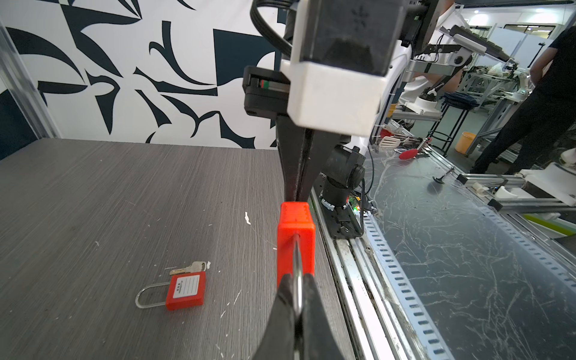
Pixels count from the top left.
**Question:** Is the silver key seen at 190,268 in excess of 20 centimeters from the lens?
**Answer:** Yes

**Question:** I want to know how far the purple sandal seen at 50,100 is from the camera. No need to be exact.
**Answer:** There isn't a purple sandal in this view.

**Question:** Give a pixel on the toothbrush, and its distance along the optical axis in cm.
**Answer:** I can't see the toothbrush here.

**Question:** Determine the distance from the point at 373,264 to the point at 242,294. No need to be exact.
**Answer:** Roughly 24 centimeters

